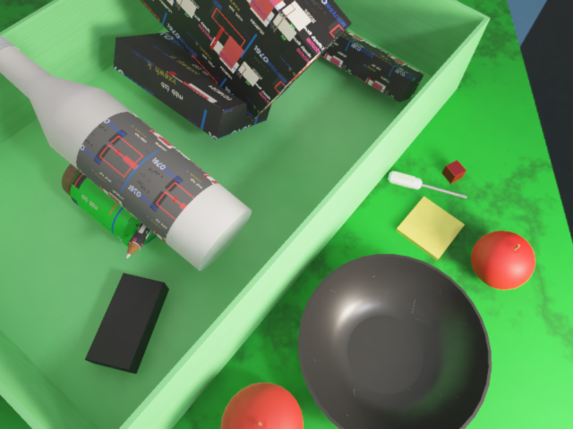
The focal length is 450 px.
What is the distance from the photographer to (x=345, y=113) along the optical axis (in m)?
0.605

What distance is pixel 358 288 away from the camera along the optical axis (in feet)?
1.552

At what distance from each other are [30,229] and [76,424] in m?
0.239

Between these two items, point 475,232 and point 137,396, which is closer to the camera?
point 137,396

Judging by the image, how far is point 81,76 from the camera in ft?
2.012

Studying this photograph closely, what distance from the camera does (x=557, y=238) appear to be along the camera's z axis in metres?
0.522

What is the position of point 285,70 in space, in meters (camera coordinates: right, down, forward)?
(-0.001, -0.144, 0.450)

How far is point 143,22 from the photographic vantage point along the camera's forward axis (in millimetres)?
642

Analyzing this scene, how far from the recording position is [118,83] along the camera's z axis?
627mm

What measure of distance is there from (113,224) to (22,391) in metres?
0.173

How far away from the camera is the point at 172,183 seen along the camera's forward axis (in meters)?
0.409

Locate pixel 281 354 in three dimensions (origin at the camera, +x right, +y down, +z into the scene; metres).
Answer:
(-0.004, 0.144, 0.463)

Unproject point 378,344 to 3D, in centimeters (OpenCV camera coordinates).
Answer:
(9.6, 13.5, 46.3)

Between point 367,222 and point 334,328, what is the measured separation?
0.136 metres

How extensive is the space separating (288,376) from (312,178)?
0.770 ft

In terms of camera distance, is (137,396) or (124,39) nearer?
(137,396)

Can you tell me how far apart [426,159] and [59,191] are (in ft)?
1.482

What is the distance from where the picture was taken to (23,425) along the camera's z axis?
0.436 meters

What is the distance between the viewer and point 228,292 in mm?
491

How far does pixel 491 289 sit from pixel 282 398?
0.266m
